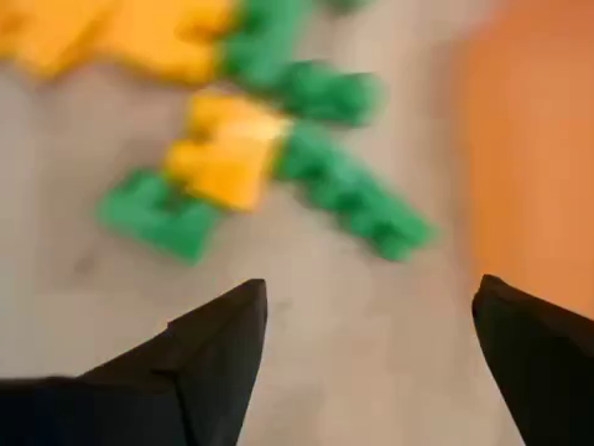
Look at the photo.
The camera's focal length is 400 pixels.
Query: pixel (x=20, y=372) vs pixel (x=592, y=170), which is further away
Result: pixel (x=592, y=170)
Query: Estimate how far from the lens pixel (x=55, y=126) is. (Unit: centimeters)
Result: 25.3
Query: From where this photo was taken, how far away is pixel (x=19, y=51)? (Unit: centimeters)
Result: 23.1
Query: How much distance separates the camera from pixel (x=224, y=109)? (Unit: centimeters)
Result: 24.9
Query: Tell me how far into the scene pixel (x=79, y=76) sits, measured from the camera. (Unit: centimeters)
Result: 25.3
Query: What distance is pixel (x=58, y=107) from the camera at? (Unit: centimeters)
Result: 25.2
